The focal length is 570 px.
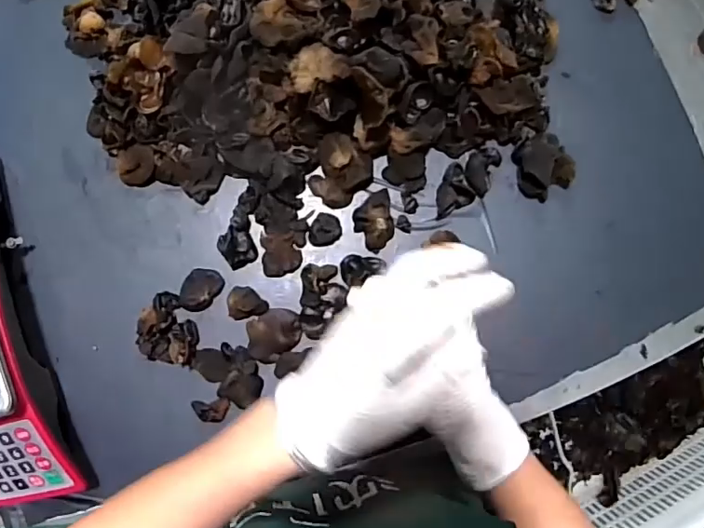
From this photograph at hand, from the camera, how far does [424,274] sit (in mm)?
317

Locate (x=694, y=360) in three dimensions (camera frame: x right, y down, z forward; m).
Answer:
(0.691, 0.210, 0.983)

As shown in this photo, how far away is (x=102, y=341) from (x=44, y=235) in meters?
0.12

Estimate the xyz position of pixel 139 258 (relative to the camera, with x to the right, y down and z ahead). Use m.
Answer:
(-0.183, -0.003, 0.471)

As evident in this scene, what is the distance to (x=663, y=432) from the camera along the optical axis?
0.96 meters

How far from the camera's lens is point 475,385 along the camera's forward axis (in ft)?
1.29

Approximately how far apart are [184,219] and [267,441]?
24.2 cm

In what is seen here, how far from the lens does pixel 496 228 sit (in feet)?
1.59

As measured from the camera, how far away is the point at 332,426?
29.7 centimetres

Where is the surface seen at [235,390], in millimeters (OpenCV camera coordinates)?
(-93, 106, 461)

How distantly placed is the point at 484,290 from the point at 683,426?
936 millimetres

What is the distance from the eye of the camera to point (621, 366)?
494mm

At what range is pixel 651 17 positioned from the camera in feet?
1.69

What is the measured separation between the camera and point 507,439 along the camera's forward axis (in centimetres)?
38.5

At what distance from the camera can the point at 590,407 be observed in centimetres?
99.5
